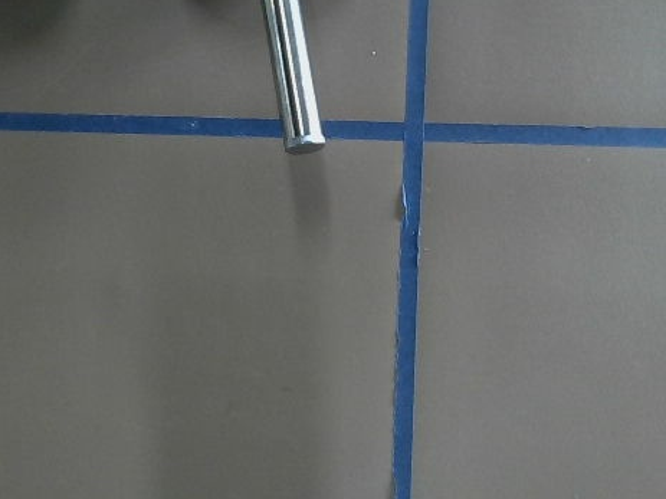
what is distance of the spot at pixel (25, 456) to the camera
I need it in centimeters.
~36.8 centimeters

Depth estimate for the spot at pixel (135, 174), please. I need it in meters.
~0.359 meters

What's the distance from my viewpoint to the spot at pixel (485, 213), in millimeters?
~345 millimeters

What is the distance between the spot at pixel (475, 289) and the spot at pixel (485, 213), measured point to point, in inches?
~1.6 inches

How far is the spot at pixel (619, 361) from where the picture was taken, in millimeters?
~342 millimeters

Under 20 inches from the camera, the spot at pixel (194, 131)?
yes

